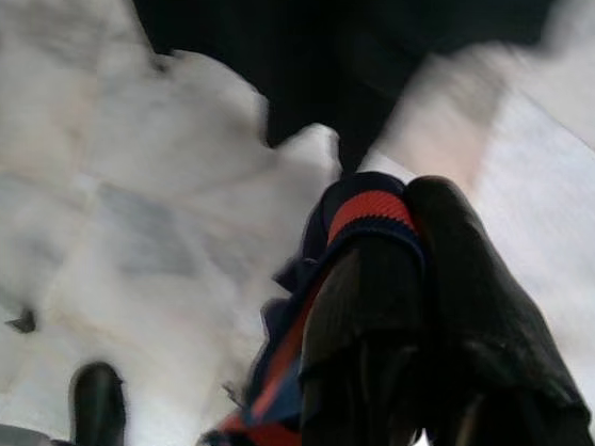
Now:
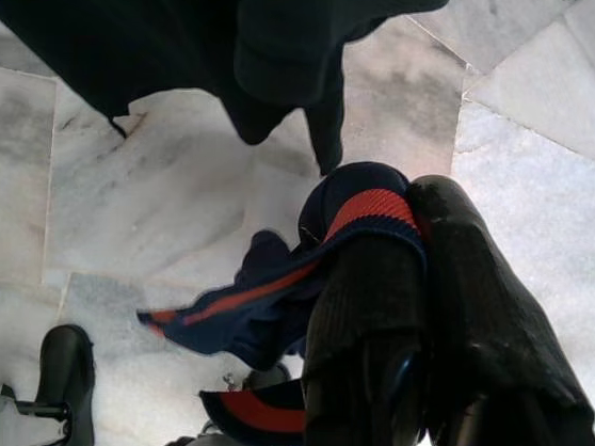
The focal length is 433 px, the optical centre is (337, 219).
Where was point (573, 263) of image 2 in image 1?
[583, 261]
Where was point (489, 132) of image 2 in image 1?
[527, 124]
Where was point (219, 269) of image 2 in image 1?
[247, 204]
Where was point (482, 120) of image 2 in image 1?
[523, 111]
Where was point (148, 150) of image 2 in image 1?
[197, 77]
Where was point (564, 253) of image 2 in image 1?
[577, 251]
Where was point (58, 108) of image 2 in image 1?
[111, 19]
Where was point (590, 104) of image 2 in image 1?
out of view
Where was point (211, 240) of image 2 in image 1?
[244, 175]
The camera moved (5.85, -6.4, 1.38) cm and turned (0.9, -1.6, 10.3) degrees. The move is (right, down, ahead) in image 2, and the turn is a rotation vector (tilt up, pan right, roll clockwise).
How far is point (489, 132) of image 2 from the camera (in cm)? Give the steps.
Match in image 1: (527, 124)
Lens distortion: small
Corrected for the turn = (527, 124) rotated by (-0.9, 1.6, -10.3) degrees = (521, 96)
Shift in y = 96 - 132 = -36 px
Pixels from centre = 96 - 219 = -123 px
Depth = (focal length · move down - pixels from centre · move ahead) / shift = (433 · (-6.4) - (-123) · 1.38) / (-36) = (-2771.2 - (-169.74)) / (-36) = -2601.46 / (-36) = 72.3 cm
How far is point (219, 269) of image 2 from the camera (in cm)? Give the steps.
Match in image 1: (247, 204)
Lens distortion: small
Corrected for the turn = (247, 204) rotated by (-0.9, 1.6, -10.3) degrees = (259, 226)
Shift in y = 226 - 269 = -43 px
Pixels from centre = 226 - 219 = 7 px
Depth = (focal length · move down - pixels from centre · move ahead) / shift = (433 · (-6.4) - 7 · 1.38) / (-43) = (-2771.2 - 9.66) / (-43) = -2780.86 / (-43) = 64.7 cm
